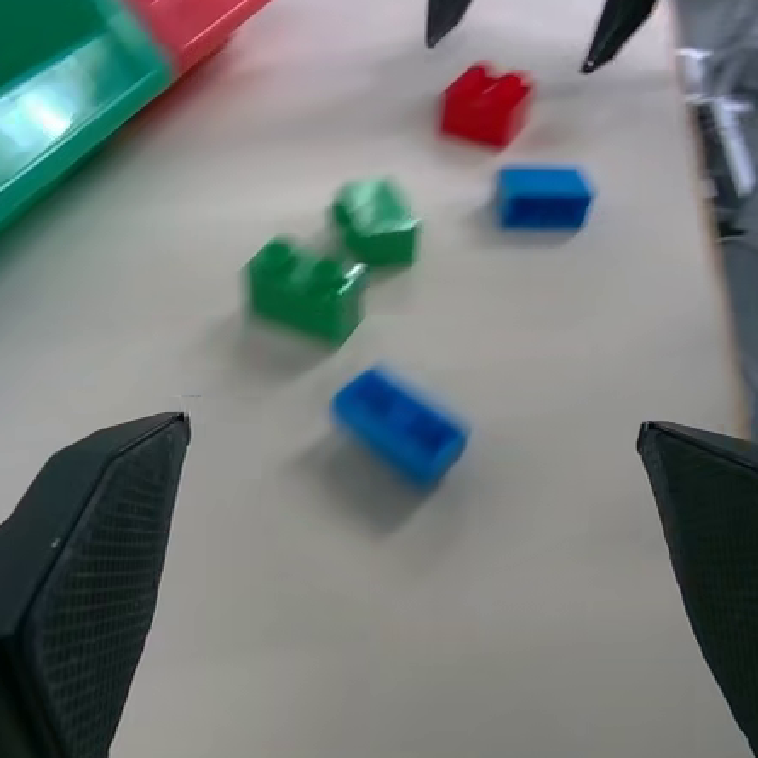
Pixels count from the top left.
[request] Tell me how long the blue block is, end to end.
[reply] ~3.5cm
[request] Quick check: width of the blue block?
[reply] ~2.0cm
